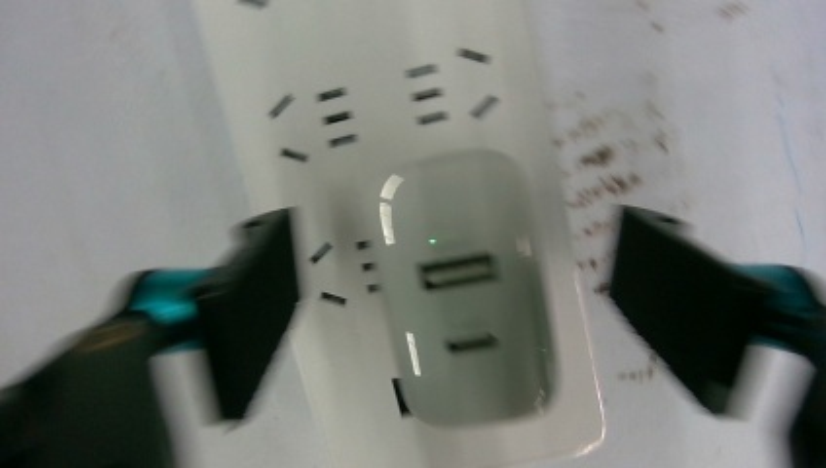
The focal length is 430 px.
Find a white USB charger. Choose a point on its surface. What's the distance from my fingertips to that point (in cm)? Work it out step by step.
Where the fingertips would meet: at (445, 258), depth: about 11.2 cm
White USB charger: at (468, 287), depth: about 12.0 cm
Forward = object depth - fingertip depth = 12.0 - 11.2 = 0.8 cm
Right of the fingertips: about 0.7 cm
Down from the fingertips: about 0.9 cm
Straight-line distance = sqrt(forward^2 + right^2 + down^2) = sqrt(0.8^2 + 0.7^2 + 0.9^2) = 1.4 cm
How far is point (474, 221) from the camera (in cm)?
11.7
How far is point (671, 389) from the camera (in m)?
0.15
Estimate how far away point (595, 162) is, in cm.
14.2
